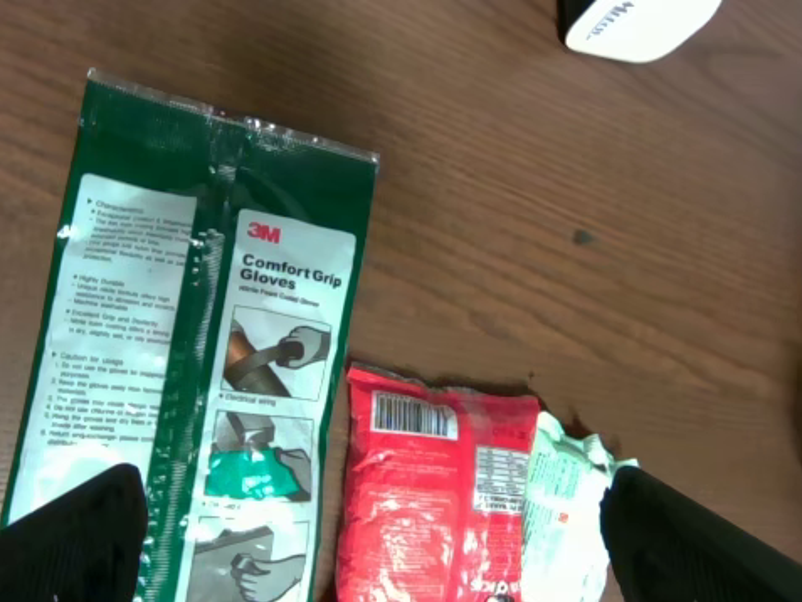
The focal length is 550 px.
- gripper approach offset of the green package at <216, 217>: 17.4 cm
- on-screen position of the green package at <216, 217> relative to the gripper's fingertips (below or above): Above
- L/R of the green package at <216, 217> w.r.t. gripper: Left
